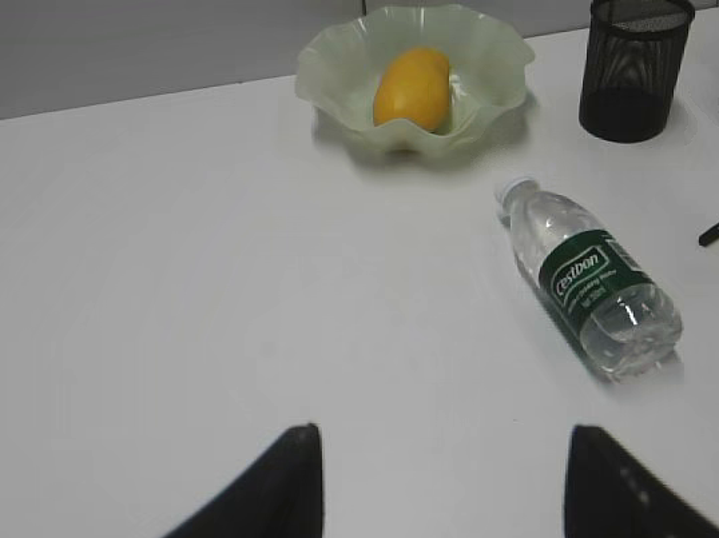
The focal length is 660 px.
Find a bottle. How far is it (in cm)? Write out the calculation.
Pixel: (622, 319)
Endpoints: (547, 298), (618, 246)
Size in pixels = √((618 − 547)² + (298 − 246)²) = 88 px
Actual size ≈ 5.6 cm
Distance from the camera = focal length × actual size / size in pixels = 660 × 5.6 / 88 = 42.0 cm
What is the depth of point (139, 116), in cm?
64.8
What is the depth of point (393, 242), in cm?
51.2
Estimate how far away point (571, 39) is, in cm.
70.5
